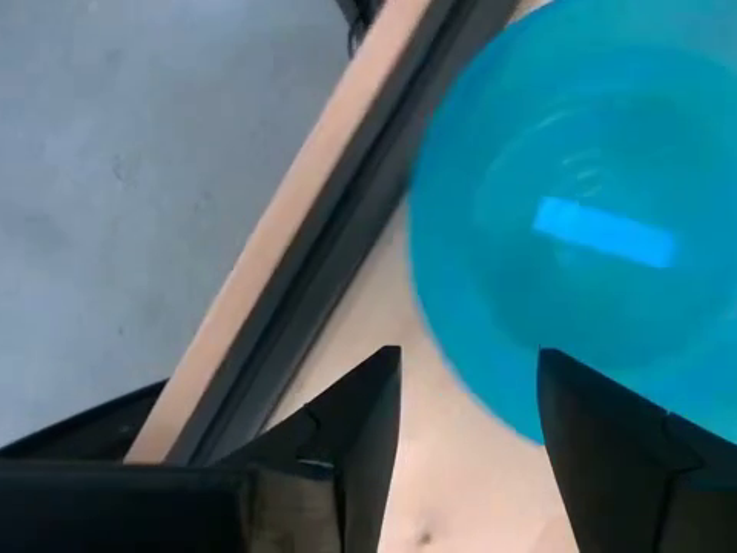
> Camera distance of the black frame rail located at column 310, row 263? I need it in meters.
0.157 m from the camera.
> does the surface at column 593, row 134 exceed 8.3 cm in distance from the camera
yes
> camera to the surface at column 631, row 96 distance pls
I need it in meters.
The camera is 0.145 m from the surface at column 631, row 96.
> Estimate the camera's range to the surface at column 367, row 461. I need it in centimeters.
It's roughly 7.2 cm from the lens.
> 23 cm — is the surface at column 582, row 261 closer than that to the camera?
yes
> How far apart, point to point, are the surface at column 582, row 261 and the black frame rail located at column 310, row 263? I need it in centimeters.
Somewhere around 8.6 cm.
